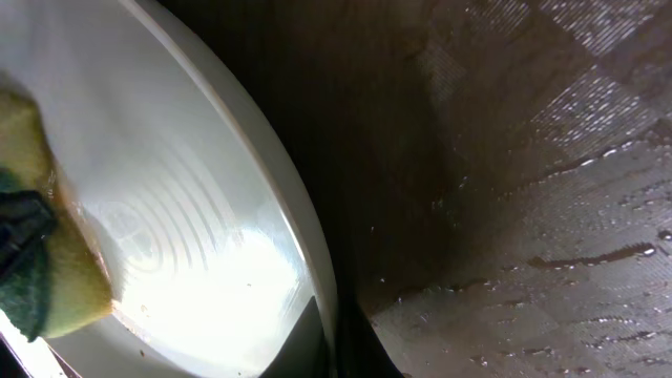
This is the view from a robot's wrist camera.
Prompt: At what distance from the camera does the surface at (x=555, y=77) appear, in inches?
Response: ~2.2in

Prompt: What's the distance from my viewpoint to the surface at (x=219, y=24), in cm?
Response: ~8.2cm

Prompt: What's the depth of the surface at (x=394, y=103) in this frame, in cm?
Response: ~7.1cm

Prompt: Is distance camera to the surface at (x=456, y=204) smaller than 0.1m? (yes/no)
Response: yes

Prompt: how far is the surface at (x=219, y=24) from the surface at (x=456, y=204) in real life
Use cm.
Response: ~6.9cm

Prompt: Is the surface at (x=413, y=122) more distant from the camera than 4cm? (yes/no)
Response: yes

